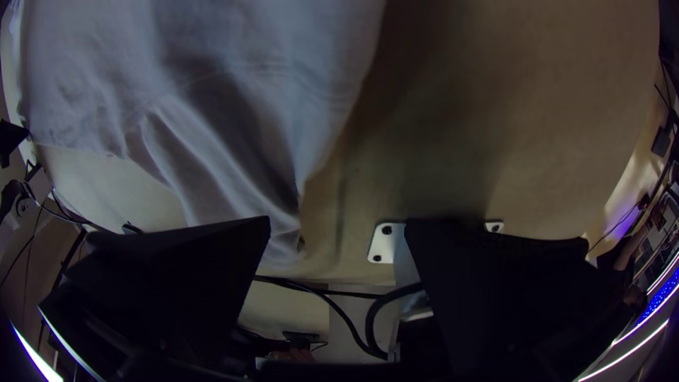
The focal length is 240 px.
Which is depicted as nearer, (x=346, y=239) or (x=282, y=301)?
(x=346, y=239)

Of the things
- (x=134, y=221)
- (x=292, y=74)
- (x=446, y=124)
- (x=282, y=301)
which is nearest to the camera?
(x=292, y=74)

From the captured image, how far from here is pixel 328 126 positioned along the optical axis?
10.6cm

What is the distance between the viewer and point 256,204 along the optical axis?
14.2 cm

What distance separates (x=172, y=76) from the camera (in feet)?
0.325

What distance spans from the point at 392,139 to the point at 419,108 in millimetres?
22

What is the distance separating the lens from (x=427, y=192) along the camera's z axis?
0.153m

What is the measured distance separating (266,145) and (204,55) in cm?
5.9

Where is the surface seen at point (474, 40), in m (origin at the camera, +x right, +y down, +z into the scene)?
(0.068, -0.060, 0.096)

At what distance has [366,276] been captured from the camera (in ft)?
0.718

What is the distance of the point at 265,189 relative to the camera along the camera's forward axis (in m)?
0.135

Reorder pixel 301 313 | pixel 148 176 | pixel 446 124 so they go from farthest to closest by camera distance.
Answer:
pixel 301 313 > pixel 148 176 > pixel 446 124

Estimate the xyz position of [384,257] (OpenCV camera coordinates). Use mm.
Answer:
(40, 83, 196)

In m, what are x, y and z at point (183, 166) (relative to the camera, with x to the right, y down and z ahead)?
(-0.099, 0.003, 0.133)

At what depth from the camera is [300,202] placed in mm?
163

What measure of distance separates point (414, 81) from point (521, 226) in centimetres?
18.0

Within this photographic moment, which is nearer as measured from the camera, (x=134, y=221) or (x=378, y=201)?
(x=378, y=201)

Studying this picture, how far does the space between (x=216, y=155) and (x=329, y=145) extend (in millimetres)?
66

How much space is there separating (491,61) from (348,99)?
80mm

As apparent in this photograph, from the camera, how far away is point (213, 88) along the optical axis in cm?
10.7

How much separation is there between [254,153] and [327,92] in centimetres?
5.8

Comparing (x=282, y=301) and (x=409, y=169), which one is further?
(x=282, y=301)

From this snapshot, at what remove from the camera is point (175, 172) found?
0.133 m
